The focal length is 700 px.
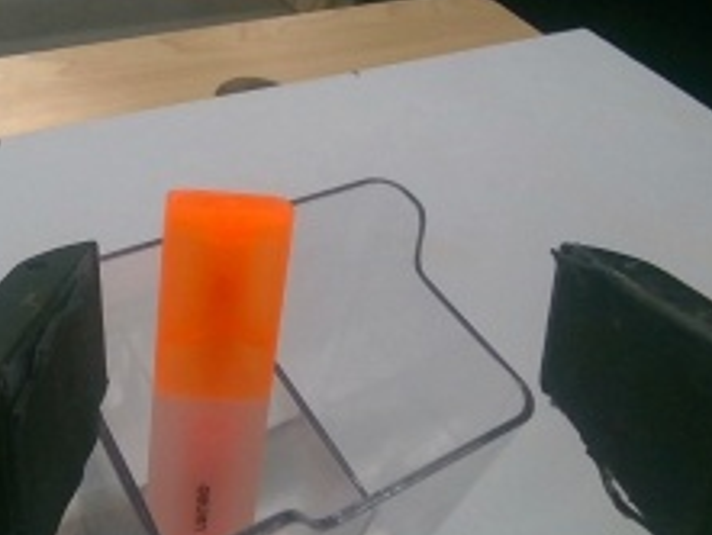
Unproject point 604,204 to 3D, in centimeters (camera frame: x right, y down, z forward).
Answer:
(12.1, -3.1, 36.9)

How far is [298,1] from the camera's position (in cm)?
187.3

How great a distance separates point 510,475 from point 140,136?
215 millimetres

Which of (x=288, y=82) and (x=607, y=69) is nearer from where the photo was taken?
(x=288, y=82)

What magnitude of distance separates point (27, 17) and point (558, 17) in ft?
4.04

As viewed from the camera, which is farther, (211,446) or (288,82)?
(288,82)

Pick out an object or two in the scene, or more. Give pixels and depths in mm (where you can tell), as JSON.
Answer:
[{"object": "clear plastic divided box", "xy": [449, 336]}, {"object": "orange highlighter", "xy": [217, 362], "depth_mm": 131}]

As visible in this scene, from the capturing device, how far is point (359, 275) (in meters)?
0.18

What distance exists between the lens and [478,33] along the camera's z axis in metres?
0.52

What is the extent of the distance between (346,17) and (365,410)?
378mm

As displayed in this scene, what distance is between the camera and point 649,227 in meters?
0.36

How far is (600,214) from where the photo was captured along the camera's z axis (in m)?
0.36

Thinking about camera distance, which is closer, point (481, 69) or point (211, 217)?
point (211, 217)

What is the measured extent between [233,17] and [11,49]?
23.69 inches

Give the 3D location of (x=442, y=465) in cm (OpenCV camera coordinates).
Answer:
(1.6, 3.7, 13.3)

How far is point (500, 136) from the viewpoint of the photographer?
39.2cm

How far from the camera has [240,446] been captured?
133 mm

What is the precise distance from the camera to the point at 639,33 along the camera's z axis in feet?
3.34
